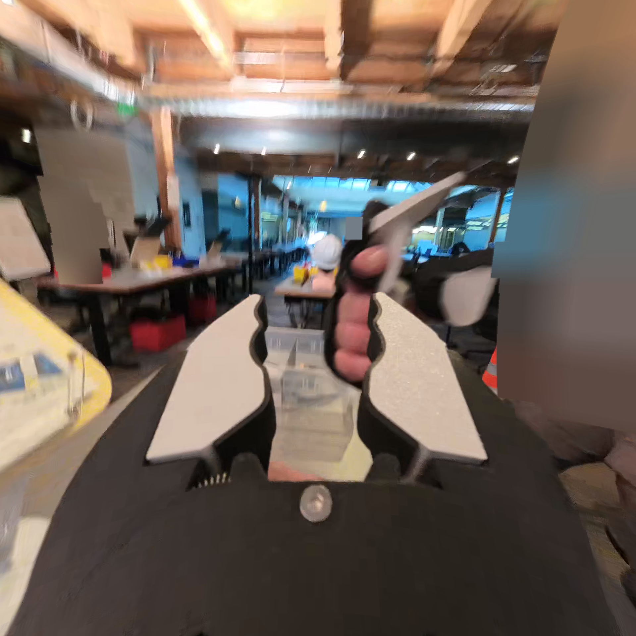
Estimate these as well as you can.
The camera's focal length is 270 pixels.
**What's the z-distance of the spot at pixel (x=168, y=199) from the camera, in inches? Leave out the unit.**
158.0

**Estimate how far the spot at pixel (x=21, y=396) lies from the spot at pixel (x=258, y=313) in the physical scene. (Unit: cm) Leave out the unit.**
27.4

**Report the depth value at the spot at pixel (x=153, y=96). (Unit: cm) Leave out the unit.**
334.0

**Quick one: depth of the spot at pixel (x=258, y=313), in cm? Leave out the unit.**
11.1

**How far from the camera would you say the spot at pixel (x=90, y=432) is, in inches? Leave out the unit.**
17.9

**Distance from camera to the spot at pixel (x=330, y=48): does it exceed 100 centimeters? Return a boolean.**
True

